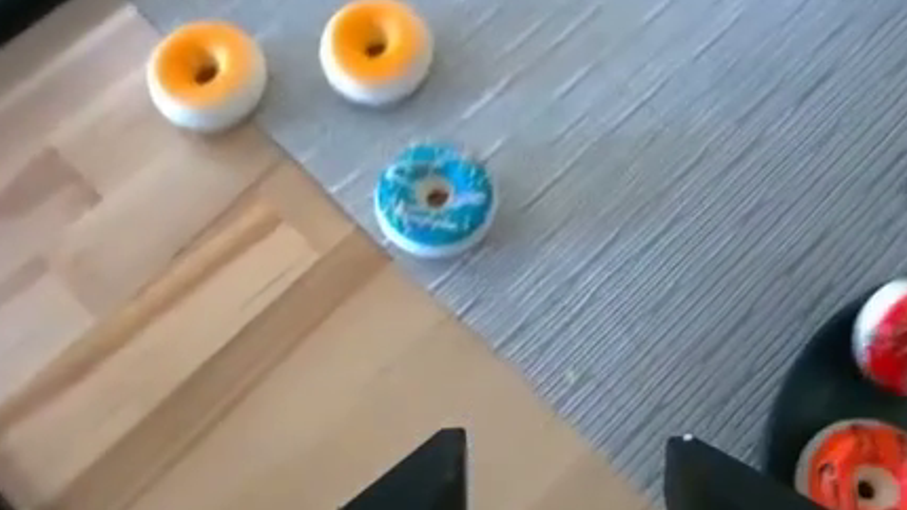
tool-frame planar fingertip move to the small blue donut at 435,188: left by 0.04 metres, up by 0.02 metres
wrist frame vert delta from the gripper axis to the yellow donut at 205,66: up by 0.07 metres
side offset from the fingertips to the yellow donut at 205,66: left by 0.15 metres
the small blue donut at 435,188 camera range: 0.28 metres
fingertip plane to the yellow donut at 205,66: 0.23 metres
